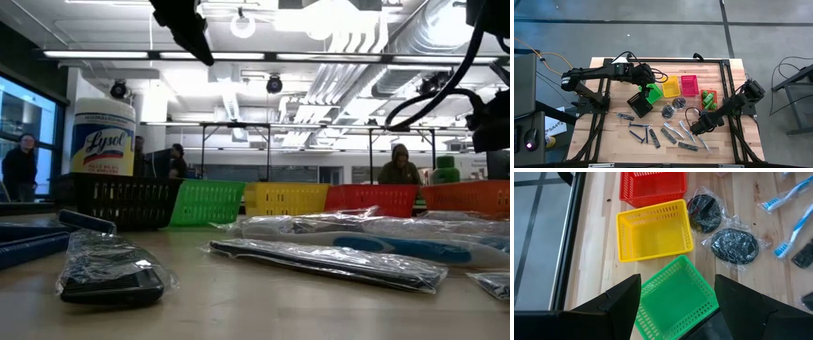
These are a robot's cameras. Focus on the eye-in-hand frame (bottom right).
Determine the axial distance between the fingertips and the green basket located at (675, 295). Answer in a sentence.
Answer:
Along the gripper's pointing direction, the green basket located at (675, 295) lies ahead of the fingertips by 18.4cm.
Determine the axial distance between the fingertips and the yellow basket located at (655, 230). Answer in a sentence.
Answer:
Along the gripper's pointing direction, the yellow basket located at (655, 230) lies ahead of the fingertips by 27.1cm.
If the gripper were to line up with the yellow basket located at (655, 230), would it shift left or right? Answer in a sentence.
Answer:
Relative to my fingers, the yellow basket located at (655, 230) is on my left.
